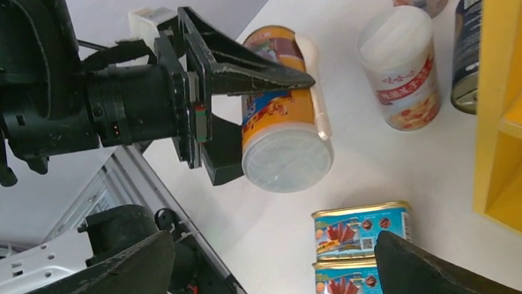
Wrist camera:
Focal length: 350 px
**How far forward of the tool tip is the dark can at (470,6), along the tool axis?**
27.5 centimetres

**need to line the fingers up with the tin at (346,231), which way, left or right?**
Right

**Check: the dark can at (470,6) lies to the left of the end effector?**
No

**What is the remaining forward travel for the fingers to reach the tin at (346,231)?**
10.5 centimetres

